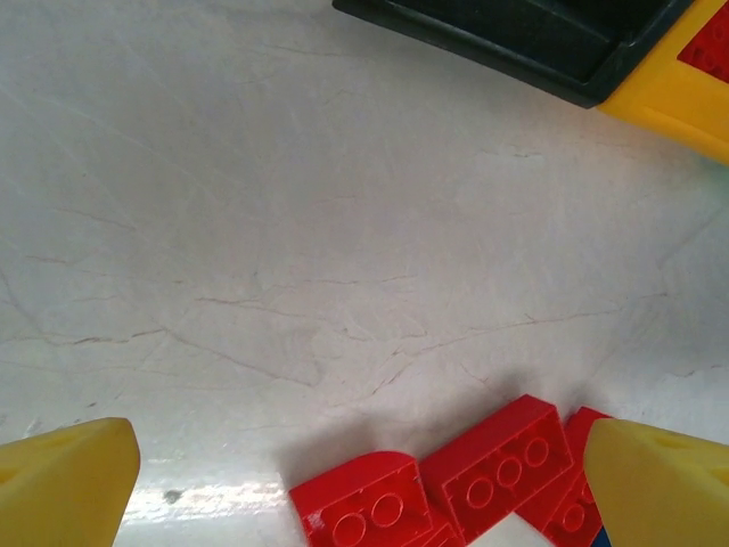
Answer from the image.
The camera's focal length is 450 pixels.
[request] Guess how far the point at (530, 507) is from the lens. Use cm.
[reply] Depth: 20.2 cm.
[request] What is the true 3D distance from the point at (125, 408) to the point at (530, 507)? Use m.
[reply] About 0.177 m apart.
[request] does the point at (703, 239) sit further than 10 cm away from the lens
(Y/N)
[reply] Y
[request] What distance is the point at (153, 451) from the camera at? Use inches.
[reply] Somewhere near 6.2 in.
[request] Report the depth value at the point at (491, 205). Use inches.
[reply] I'd estimate 8.1 in.
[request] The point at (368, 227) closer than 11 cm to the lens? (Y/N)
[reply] N
